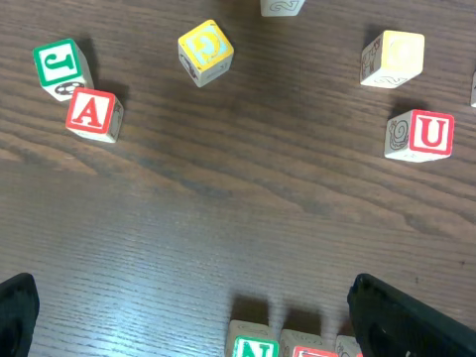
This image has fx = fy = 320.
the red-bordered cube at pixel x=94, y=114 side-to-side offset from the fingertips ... 6.6 centimeters left
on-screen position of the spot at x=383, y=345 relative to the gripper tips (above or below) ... Below
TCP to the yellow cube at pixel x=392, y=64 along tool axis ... 16.9 centimeters
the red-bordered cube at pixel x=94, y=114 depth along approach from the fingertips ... 14.9 centimeters
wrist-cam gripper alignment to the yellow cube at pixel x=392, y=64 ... 14.3 centimeters right, 4.6 centimeters up
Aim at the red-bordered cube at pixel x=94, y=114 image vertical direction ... Up
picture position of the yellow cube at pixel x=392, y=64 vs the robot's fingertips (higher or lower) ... Higher
